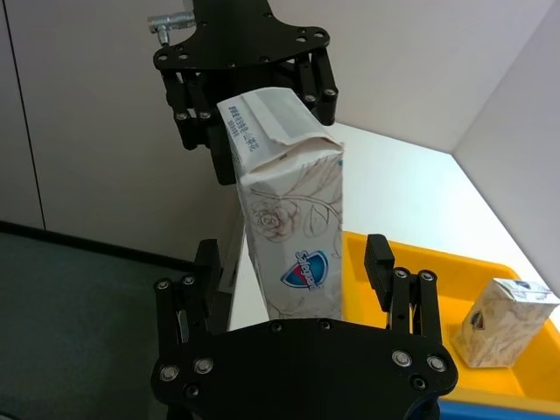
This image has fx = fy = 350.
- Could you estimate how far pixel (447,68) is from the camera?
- 0.738 meters.
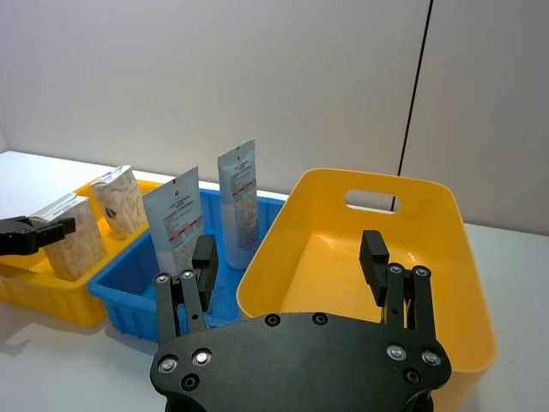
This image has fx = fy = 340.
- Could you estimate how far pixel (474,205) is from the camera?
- 0.525 meters.
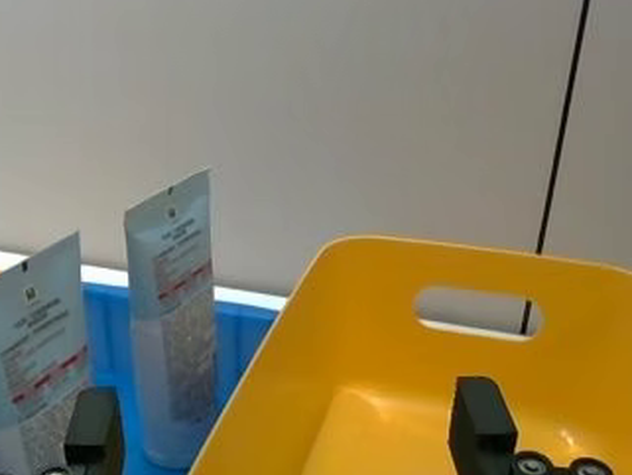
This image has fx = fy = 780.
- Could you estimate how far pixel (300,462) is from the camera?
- 0.435 meters.
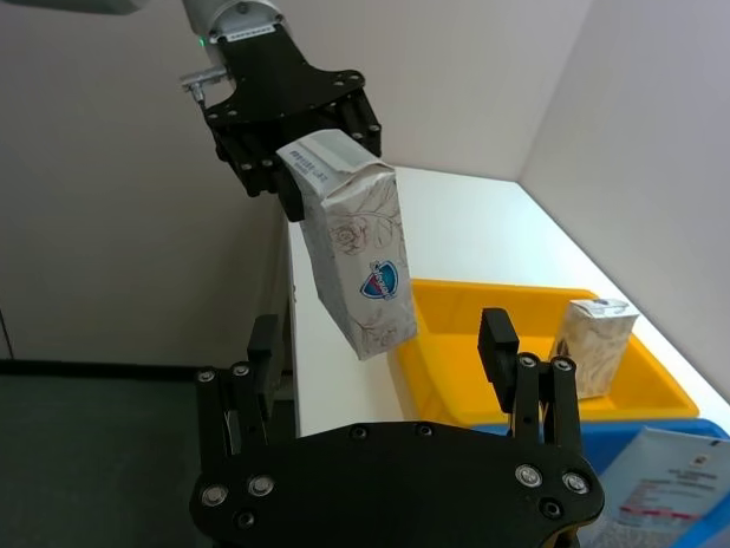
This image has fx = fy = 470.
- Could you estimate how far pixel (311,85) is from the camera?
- 0.275 meters.
